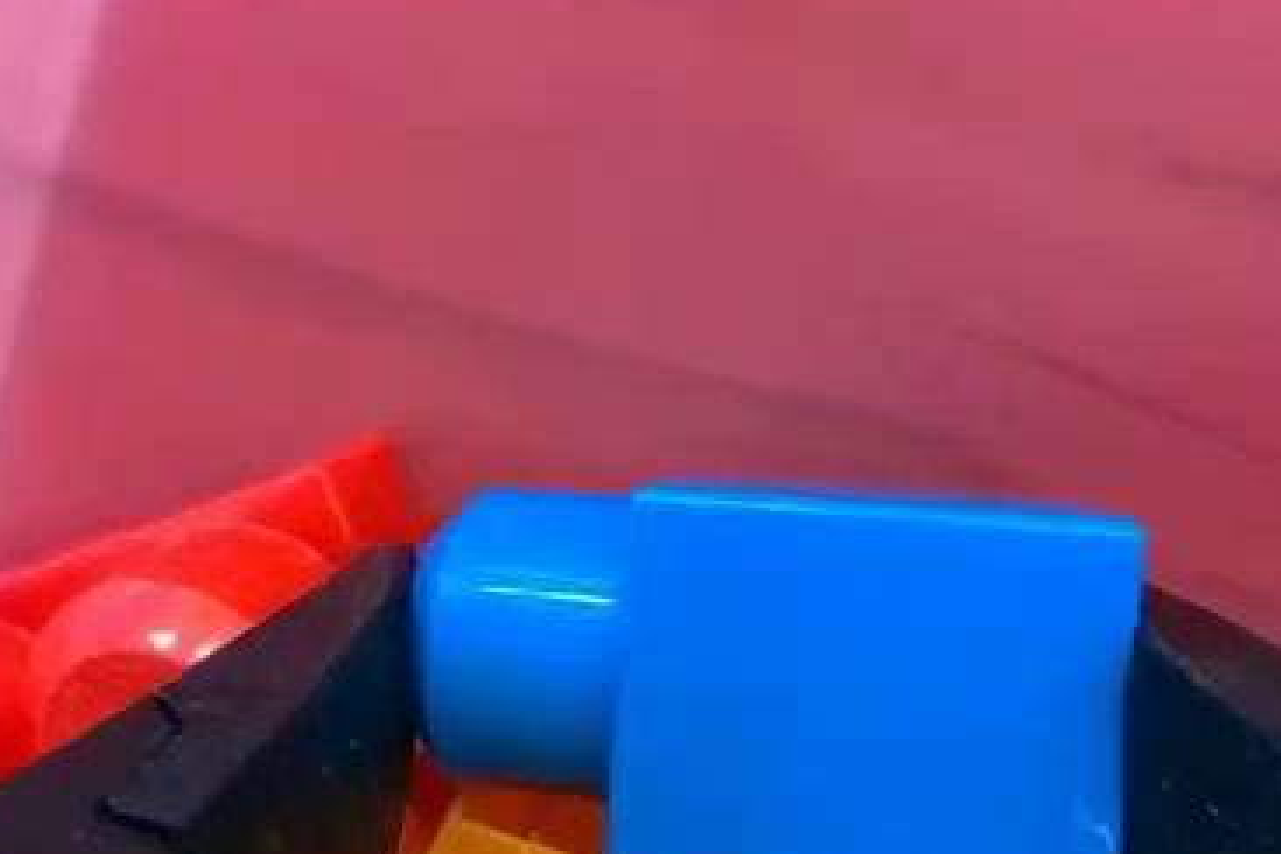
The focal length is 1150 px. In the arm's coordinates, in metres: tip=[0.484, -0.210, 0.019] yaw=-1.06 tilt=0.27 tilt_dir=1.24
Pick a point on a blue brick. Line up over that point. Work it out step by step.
Blue brick: pixel (859, 705)
Going straight down, the gripper lands at: (736, 608)
Error right in the image ≈ 0.012 m
Error up in the image ≈ 0.000 m
Image right, in the arm's axes = (cos(yaw), sin(yaw)) = (cos(-1.06), sin(-1.06)) = (0.489, -0.872)
Image up, in the arm's axes = (-sin(yaw), cos(yaw)) = (0.872, 0.489)
Move = error right × image right + error up × image up = 0.012 × (0.489, -0.872) + 0.000 × (0.872, 0.489) = (0.006, -0.010) m
Goal = tip + move = (0.484, -0.210) + (0.006, -0.010) = (0.490, -0.220) m
Length of the move = √(0.006² + (-0.010)²) = 0.012 m
Lined up before moving (within 0.02 m)? 0.012 < 0.02, so yes
